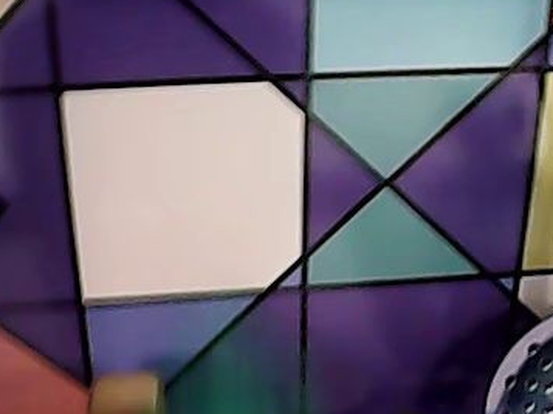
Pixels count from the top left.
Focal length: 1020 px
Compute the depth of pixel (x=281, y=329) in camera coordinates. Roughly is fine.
Pixel (x=281, y=329) sits about 9 in away.
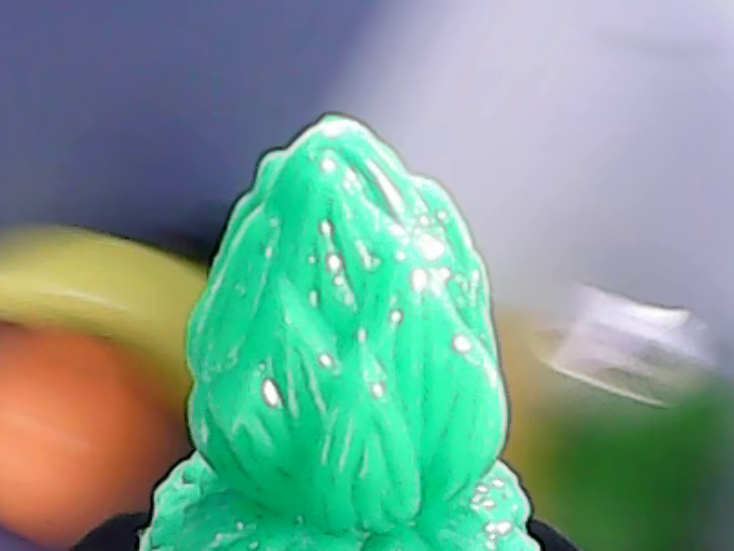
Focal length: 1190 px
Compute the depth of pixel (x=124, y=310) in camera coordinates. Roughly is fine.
Pixel (x=124, y=310) sits about 15 in away.
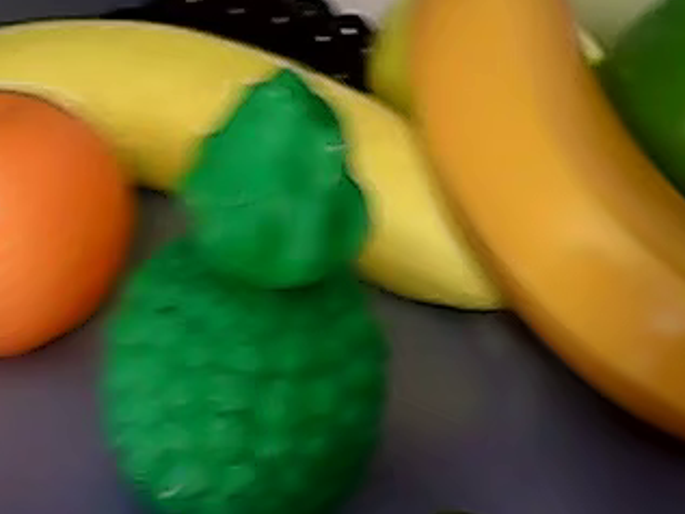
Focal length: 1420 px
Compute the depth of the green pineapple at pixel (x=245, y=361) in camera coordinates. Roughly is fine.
The green pineapple at pixel (x=245, y=361) sits about 8 in away.
